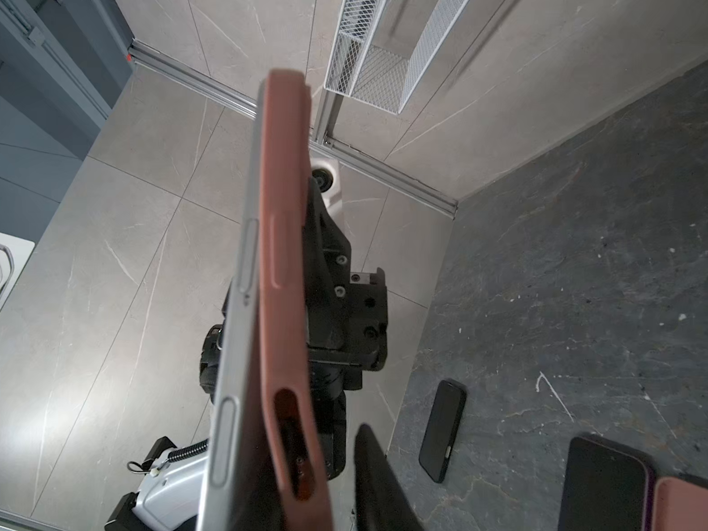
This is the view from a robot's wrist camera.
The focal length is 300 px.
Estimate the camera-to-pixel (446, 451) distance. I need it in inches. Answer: Around 20.4 inches.
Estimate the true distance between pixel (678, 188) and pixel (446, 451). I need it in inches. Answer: Around 17.6 inches.
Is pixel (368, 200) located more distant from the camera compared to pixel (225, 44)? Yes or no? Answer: Yes.
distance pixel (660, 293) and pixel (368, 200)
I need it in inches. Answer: Around 24.5 inches.
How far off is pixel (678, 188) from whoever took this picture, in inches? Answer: Around 14.2 inches.
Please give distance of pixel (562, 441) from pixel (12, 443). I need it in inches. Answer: Around 39.8 inches.
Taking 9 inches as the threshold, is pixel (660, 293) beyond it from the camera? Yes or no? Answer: Yes.
